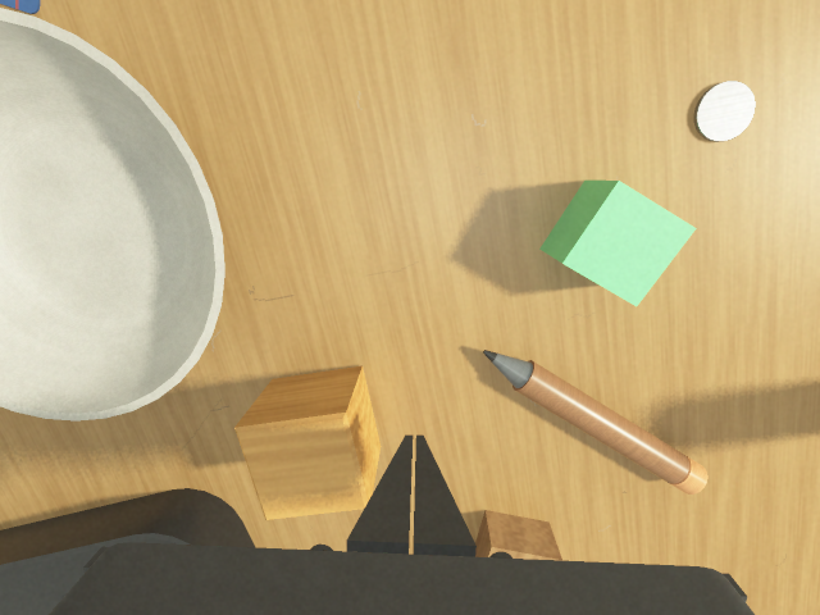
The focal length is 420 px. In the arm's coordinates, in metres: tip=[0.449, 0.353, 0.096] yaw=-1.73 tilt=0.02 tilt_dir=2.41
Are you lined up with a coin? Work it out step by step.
Coin: at (724, 110)
Going straight down, the gripper lands at: (417, 379)
Offset right in the image ~ 0.100 m
Offset up in the image ~ 0.104 m
Image right, in the arm's axes = (cos(yaw), sin(yaw)) = (cos(-1.73), sin(-1.73)) = (-0.159, -0.987)
Image up, in the arm's axes = (-sin(yaw), cos(yaw)) = (0.987, -0.159)
Move = offset right * image right + offset up * image up = 0.100 * (-0.159, -0.987) + 0.104 * (0.987, -0.159) = (0.087, -0.115) m
Goal = tip + move = (0.449, 0.353) + (0.087, -0.115) = (0.536, 0.238) m
Length of the move = sqrt(0.087**2 + (-0.115)**2) = 0.144 m
Lined up (within 0.02 m)? 0.144 >= 0.02, so no
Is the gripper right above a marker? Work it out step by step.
Marker: at (601, 423)
Going straight down, the gripper lands at: (417, 379)
Offset right in the image ~ 0.072 m
Offset up in the image ~ -0.010 m
Image right, in the arm's axes = (cos(yaw), sin(yaw)) = (cos(-1.73), sin(-1.73)) = (-0.159, -0.987)
Image up, in the arm's axes = (-sin(yaw), cos(yaw)) = (0.987, -0.159)
Move = offset right * image right + offset up * image up = 0.072 * (-0.159, -0.987) + (-0.010) * (0.987, -0.159) = (-0.021, -0.069) m
Goal = tip + move = (0.449, 0.353) + (-0.021, -0.069) = (0.428, 0.284) m
Length of the move = sqrt((-0.021)**2 + (-0.069)**2) = 0.072 m
Lined up (within 0.02 m)? 0.072 >= 0.02, so no
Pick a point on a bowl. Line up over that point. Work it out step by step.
Bowl: at (96, 233)
Going straight down, the gripper lands at: (417, 379)
Offset right in the image ~ -0.124 m
Offset up in the image ~ 0.057 m
Image right, in the arm's axes = (cos(yaw), sin(yaw)) = (cos(-1.73), sin(-1.73)) = (-0.159, -0.987)
Image up, in the arm's axes = (-sin(yaw), cos(yaw)) = (0.987, -0.159)
Move = offset right * image right + offset up * image up = -0.124 * (-0.159, -0.987) + 0.057 * (0.987, -0.159) = (0.076, 0.113) m
Goal = tip + move = (0.449, 0.353) + (0.076, 0.113) = (0.525, 0.466) m
Length of the move = sqrt(0.076**2 + 0.113**2) = 0.136 m
Lined up before moving (within 0.02 m)? 0.136 >= 0.02, so no
